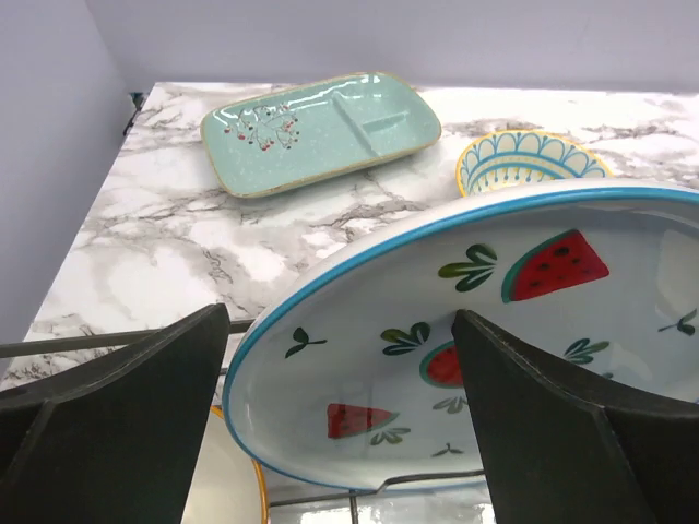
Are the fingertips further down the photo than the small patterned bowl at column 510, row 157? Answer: yes
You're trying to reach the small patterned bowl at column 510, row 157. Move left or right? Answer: right
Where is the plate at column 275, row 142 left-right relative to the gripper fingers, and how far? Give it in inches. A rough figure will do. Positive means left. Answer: +3
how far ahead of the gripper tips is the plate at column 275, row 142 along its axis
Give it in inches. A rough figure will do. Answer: 11
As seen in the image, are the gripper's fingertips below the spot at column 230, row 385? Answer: no
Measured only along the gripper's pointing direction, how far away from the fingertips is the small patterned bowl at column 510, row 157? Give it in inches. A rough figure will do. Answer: 9
